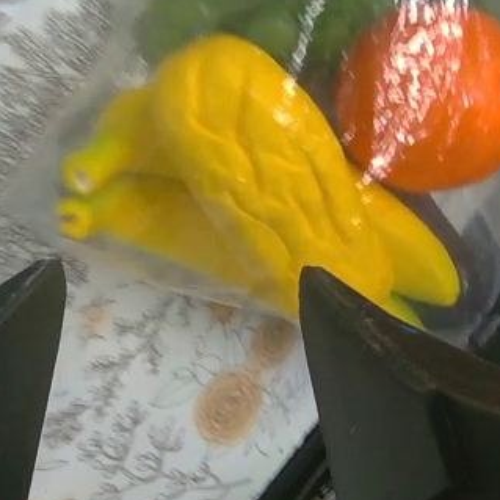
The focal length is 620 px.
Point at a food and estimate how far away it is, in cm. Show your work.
Location: (436, 79)
Opposite edges: (400, 186), (466, 9)
Span in pixels = √((466 - 400)² + (186 - 9)²) = 189 px
Actual span ≈ 6.7 cm
Depth = focal length · actual span / span in pixels = 620 · 6.7 / 189 = 22.0 cm
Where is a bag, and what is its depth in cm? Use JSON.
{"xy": [325, 86], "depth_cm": 20.7}
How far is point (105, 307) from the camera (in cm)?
27.2
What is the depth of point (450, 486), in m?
0.064
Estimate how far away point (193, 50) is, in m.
0.187
